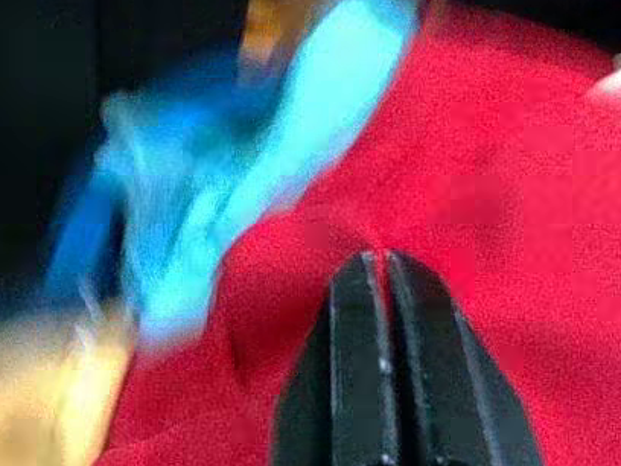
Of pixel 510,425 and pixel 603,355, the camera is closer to pixel 510,425.
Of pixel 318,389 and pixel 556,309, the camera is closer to pixel 318,389.
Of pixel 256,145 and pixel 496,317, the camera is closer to pixel 496,317.
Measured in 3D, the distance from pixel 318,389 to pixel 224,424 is 2 inches.
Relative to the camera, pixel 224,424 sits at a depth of 5 inches.
